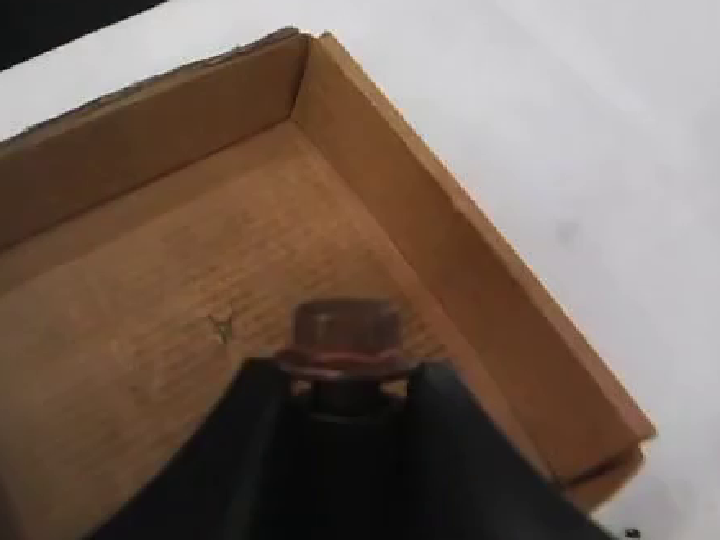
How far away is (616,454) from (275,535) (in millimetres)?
136

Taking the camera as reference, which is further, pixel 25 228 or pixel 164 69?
pixel 164 69

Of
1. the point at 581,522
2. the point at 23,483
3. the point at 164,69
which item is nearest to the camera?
the point at 581,522

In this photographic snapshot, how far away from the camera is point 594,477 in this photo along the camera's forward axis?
22.4 centimetres

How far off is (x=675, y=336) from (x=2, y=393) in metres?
0.207

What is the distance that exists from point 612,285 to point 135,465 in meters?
0.163

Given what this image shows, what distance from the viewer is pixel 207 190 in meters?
0.266

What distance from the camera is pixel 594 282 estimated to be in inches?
10.86

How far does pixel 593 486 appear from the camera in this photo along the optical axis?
22.0 centimetres

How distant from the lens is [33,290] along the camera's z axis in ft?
0.796

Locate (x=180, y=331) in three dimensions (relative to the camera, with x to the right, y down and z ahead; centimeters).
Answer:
(-5.4, 1.8, 24.4)

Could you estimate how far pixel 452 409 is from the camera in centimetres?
10.1

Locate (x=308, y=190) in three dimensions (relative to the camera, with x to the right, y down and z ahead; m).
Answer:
(-0.017, -0.027, 0.272)

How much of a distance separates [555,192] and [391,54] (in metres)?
0.082

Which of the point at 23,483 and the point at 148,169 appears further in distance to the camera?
the point at 148,169

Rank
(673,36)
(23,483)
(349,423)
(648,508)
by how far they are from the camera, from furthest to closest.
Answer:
(673,36), (648,508), (23,483), (349,423)

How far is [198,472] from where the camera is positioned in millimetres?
86

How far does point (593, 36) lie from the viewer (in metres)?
0.329

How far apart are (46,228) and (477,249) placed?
0.129 metres

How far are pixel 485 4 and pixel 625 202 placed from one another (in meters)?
0.102

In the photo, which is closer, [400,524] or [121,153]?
[400,524]

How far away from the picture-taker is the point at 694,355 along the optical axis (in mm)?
269

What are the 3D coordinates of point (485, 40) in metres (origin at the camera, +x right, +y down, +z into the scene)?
(0.050, -0.092, 0.320)
